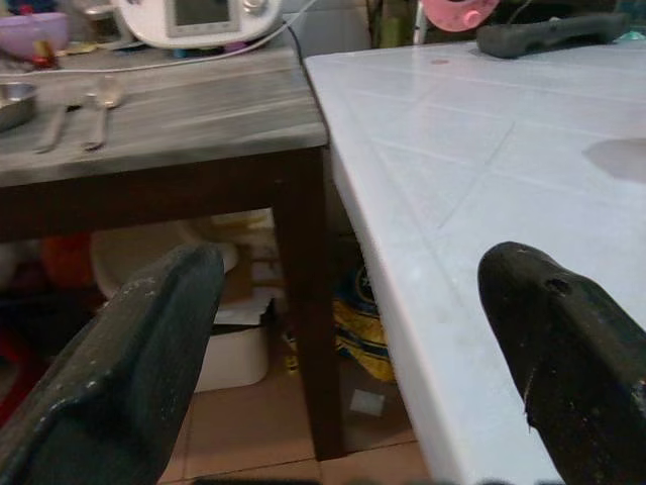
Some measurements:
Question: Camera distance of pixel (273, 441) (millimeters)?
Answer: Around 852 mm

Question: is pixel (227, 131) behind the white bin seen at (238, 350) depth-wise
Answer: No

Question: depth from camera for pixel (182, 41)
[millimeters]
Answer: Around 699 mm

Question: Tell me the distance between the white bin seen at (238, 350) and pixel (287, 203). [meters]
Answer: Around 0.524 m

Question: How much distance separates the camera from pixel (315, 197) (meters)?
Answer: Around 0.473 m

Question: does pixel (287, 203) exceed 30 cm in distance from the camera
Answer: Yes

